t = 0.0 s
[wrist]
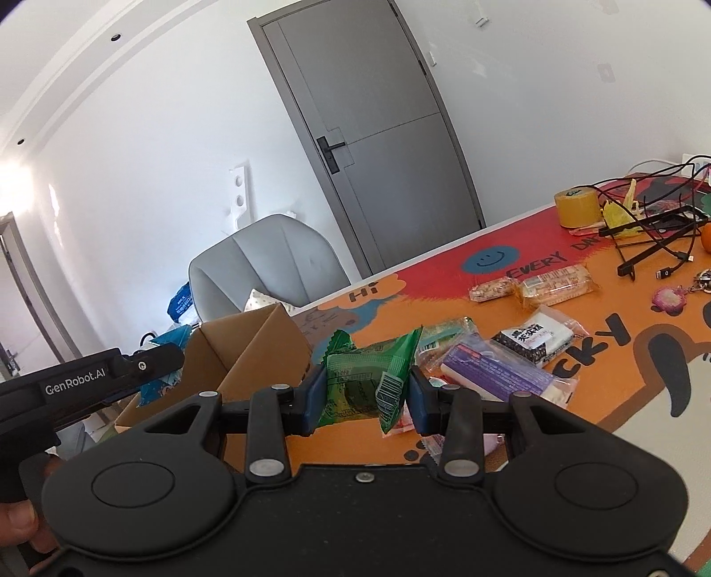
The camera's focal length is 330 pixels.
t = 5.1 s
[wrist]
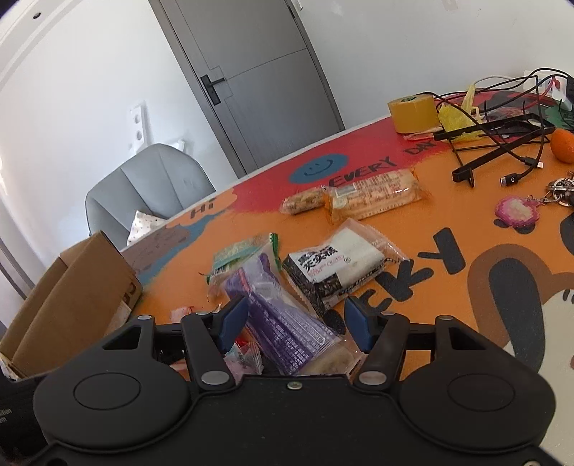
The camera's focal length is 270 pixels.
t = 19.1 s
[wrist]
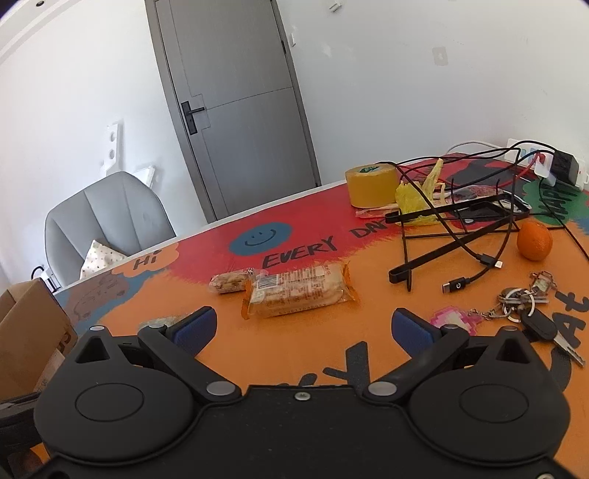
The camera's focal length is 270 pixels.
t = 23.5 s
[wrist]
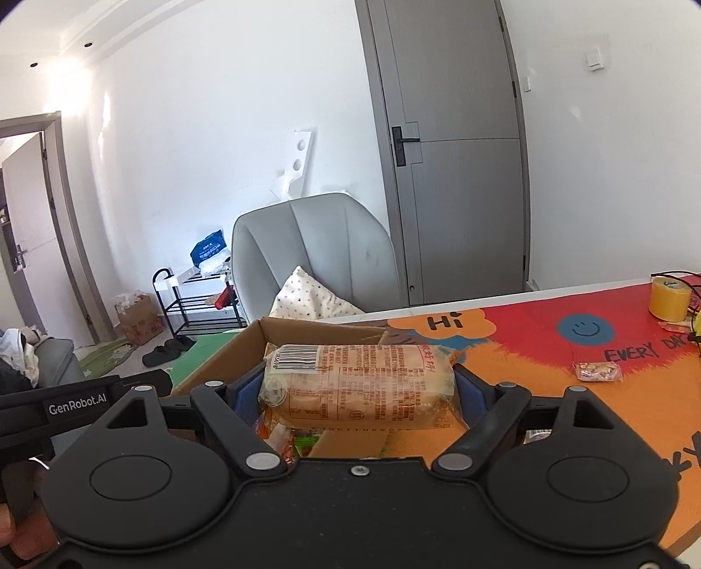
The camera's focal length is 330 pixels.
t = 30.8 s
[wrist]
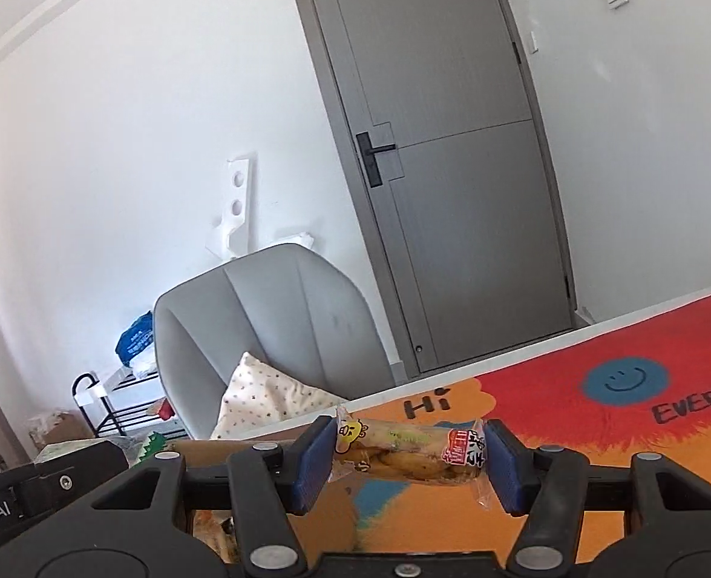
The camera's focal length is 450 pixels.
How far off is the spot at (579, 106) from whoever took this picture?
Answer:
4.4 ft.
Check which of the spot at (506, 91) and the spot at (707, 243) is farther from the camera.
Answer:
The spot at (506, 91).
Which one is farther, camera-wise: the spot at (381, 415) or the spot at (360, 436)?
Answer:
The spot at (381, 415).
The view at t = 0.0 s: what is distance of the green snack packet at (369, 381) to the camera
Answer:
0.4 ft.
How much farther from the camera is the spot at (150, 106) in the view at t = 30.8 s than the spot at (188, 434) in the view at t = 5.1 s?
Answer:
5.6 ft.
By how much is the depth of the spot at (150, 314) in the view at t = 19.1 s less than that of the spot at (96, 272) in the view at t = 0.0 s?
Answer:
5.2 ft.
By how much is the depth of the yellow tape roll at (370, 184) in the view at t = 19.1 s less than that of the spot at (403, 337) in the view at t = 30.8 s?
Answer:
5.3 ft.
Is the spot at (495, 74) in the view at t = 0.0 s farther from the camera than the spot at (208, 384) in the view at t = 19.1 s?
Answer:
Yes.
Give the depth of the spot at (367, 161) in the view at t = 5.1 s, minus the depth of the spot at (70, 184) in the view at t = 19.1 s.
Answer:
-3.5 ft.
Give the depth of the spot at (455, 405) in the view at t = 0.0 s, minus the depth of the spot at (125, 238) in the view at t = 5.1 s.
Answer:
-2.2 ft.
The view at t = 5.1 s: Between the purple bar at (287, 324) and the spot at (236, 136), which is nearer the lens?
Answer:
The purple bar at (287, 324).
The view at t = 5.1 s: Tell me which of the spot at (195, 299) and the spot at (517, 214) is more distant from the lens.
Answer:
The spot at (195, 299).
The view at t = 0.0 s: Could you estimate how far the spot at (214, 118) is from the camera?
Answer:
5.3 ft.
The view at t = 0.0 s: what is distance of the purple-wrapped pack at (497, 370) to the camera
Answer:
0.8 ft.
